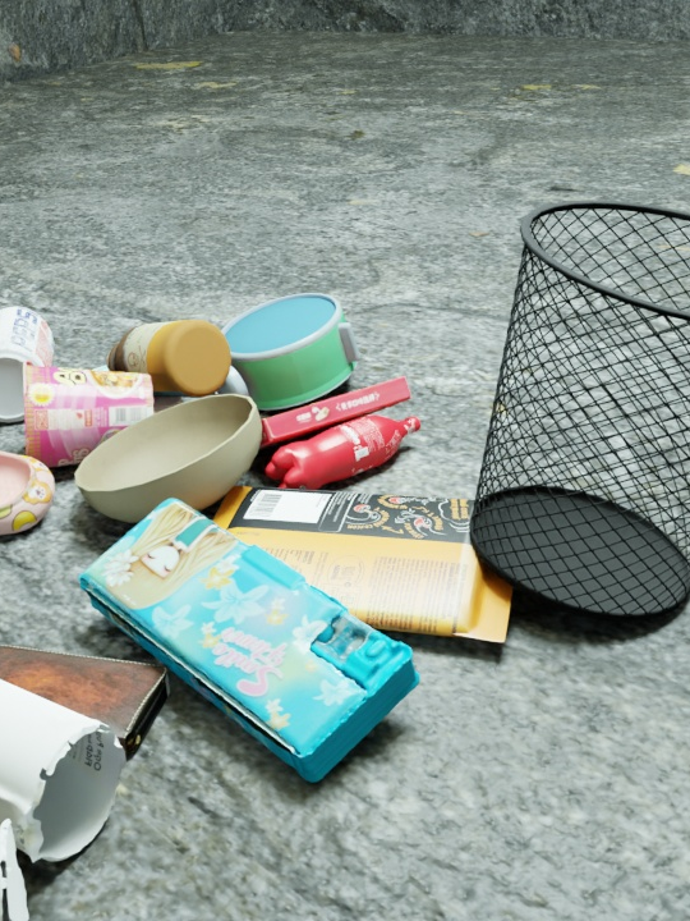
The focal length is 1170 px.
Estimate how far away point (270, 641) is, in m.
0.703
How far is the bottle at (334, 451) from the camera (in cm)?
94.0
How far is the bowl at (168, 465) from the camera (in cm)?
91.5
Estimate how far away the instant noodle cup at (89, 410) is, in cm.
101.0
